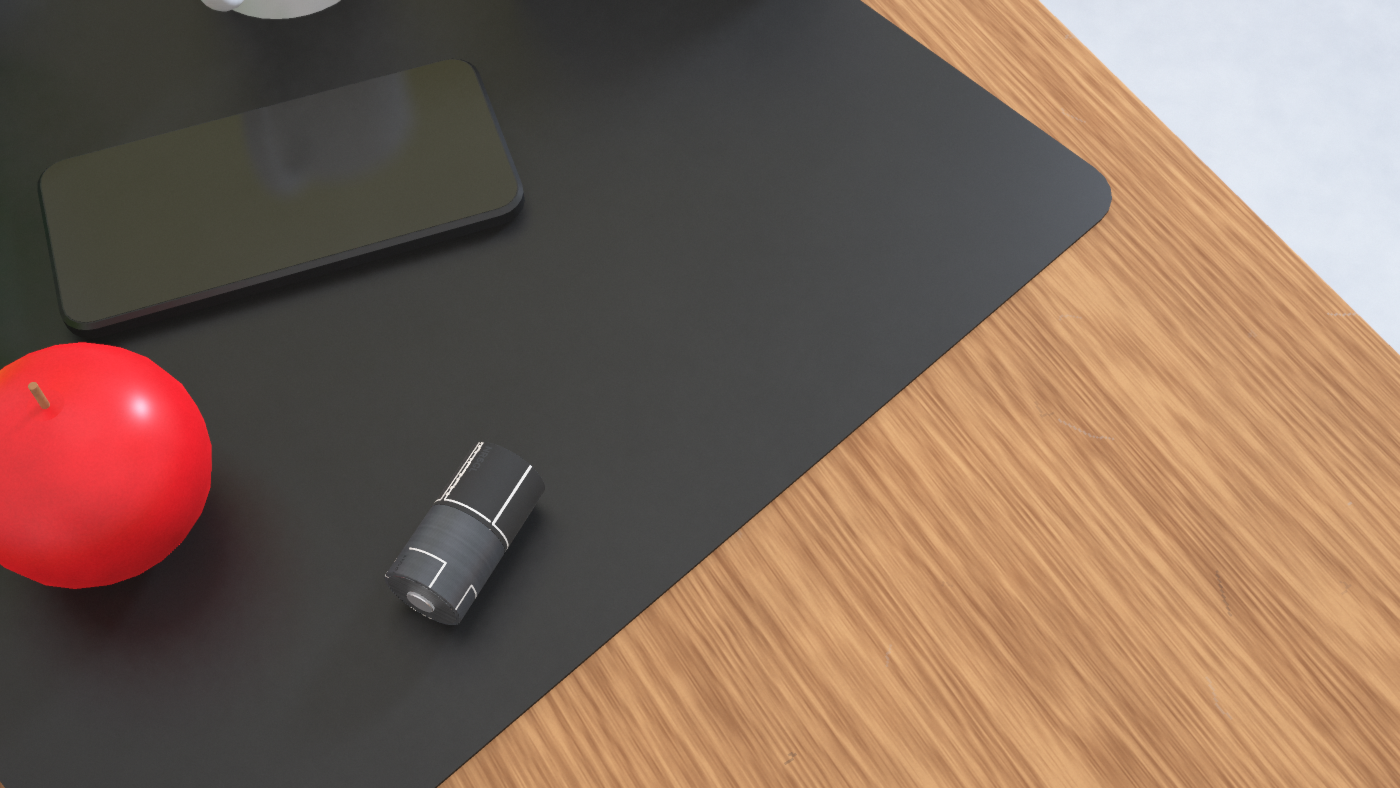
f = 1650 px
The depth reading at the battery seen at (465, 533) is 0.484 meters.
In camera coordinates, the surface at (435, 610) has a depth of 0.487 meters.
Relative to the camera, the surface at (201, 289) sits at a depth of 0.552 meters.
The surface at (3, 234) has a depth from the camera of 0.576 meters.
